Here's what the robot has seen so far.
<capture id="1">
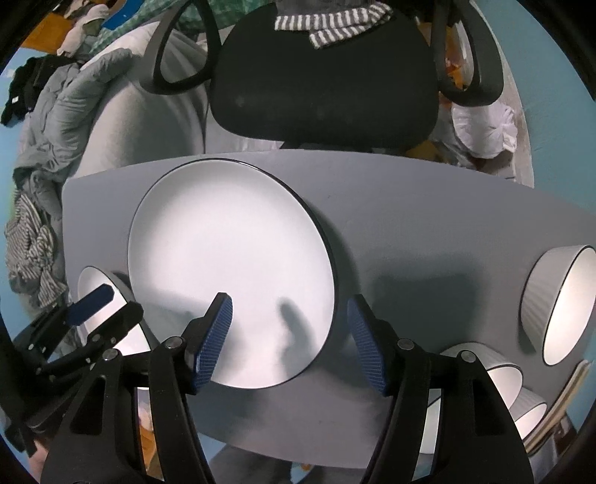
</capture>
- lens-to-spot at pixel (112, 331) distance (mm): 109
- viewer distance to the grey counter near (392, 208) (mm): 144
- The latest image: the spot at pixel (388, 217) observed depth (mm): 146
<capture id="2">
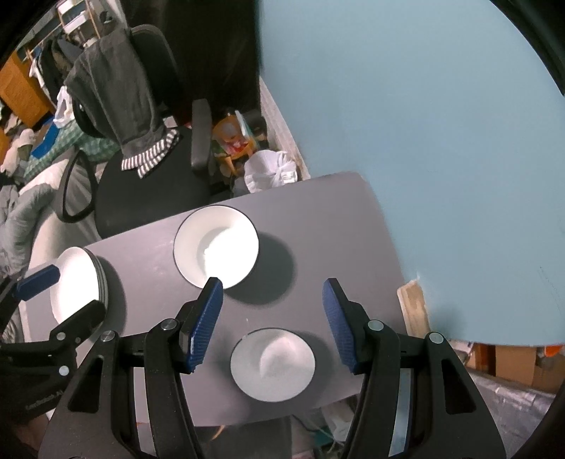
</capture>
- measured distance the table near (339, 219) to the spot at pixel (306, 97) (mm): 346
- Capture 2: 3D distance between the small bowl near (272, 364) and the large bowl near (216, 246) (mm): 192
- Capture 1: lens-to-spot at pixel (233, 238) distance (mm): 160
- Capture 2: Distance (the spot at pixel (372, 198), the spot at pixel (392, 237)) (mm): 75
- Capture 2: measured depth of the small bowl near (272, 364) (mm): 270
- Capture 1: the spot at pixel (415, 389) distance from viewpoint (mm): 50
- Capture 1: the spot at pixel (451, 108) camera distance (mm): 399
